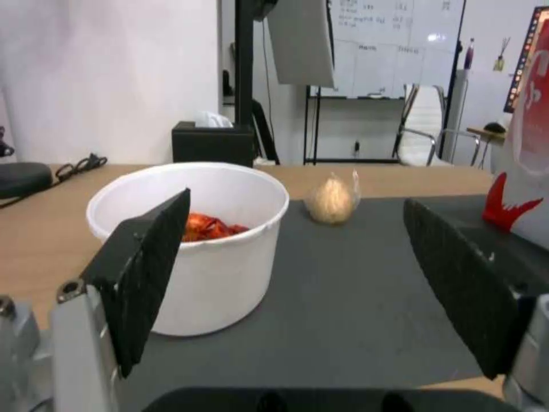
Q1. What depth does the camera see the bowl at pixel [195, 245] at? A rough figure will do. Don't use digits.
A1. Two hundred forty-one millimetres.

Q2. Which is farther away in this picture, the spot at [361, 356] or the spot at [457, 80]?
A2. The spot at [457, 80].

Q3. Which one is deeper in the image, the spot at [75, 174] or the spot at [428, 129]?
A3. The spot at [428, 129].

Q4. how far between the spot at [75, 174] and the bowl at pixel [195, 245]
A rough figure will do. Don't use digits.
A4. Six hundred seventeen millimetres.

Q5. Could you estimate how far the spot at [426, 107] is from the camera? A rough figure will do. Don't use digits.
A5. Two thousand five hundred fifty-six millimetres.

Q6. Between the spot at [128, 129] and the spot at [182, 315], which is nearer the lens?
A6. The spot at [182, 315].

Q7. How distant is the spot at [361, 356] from the spot at [426, 107]? A rough figure will do. Don't use digits.
A7. Two thousand seven hundred fifty-six millimetres.

